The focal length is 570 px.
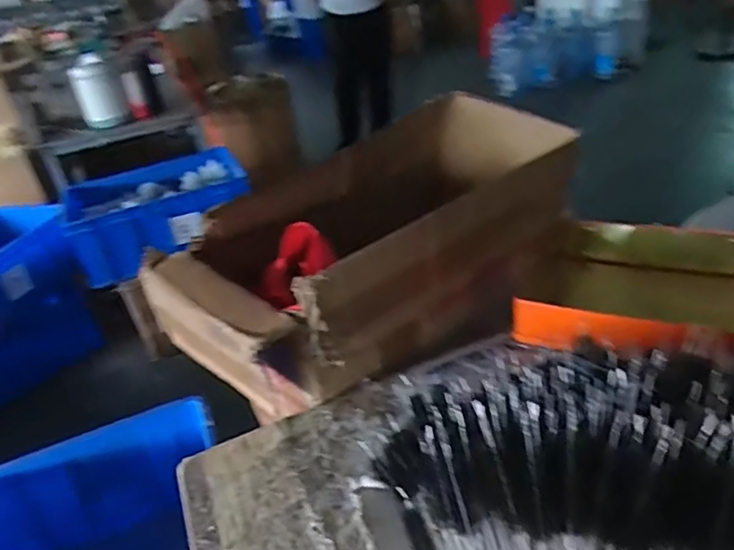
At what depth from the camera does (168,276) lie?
2.348 ft

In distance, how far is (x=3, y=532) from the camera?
0.970 m

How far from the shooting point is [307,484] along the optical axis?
1.926 ft

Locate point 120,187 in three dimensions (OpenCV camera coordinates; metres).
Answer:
(-0.895, -0.317, 2.055)

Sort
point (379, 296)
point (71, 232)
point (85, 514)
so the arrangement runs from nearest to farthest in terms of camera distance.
point (379, 296) → point (85, 514) → point (71, 232)

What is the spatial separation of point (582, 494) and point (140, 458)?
0.901m

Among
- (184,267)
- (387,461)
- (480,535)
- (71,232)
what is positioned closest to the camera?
(480,535)

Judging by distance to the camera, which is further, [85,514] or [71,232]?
[71,232]

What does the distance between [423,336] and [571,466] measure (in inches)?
13.46

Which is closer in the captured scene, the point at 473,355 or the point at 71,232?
the point at 473,355

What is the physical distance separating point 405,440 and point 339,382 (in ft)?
0.513

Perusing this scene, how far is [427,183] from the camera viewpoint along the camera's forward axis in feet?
3.097

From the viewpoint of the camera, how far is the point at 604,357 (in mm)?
462

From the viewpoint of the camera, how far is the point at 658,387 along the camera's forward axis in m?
0.417

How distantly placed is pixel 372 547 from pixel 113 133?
187.6 centimetres

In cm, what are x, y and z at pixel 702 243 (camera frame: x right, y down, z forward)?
(48.0, -4.4, 80.7)

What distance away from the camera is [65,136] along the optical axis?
2.026m

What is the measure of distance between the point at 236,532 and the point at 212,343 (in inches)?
8.31

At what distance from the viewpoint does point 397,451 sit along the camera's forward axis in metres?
0.558

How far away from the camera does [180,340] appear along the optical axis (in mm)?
745

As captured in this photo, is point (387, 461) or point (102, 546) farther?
point (102, 546)

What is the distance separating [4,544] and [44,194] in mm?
1786

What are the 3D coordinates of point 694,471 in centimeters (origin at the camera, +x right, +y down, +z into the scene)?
(20.7, 12.5, 35.8)
